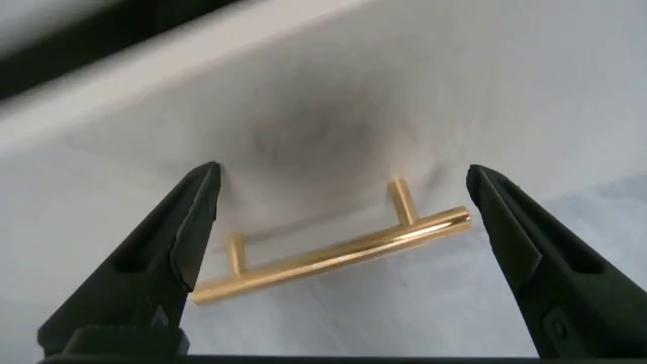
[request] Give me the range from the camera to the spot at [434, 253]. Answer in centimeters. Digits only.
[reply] 58.7
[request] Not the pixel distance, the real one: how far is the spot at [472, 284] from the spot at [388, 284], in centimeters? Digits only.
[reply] 13.8
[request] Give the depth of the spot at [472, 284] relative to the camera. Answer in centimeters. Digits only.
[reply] 55.1
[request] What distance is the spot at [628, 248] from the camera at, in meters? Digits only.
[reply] 0.510
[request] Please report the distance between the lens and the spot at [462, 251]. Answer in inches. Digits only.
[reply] 22.7
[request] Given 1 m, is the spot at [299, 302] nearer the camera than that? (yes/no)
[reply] Yes
